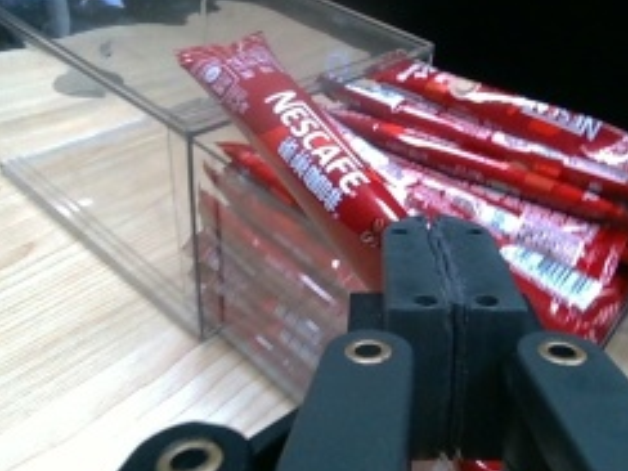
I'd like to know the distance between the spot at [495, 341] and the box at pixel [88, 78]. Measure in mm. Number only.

202

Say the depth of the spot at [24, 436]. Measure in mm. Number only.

223

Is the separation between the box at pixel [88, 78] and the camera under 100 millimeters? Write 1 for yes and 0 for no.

0

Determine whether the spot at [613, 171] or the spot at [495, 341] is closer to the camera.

spot at [495, 341]

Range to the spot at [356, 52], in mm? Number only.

285

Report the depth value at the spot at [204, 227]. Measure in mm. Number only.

223

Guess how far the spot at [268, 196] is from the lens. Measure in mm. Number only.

197

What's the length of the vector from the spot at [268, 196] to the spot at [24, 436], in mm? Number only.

132

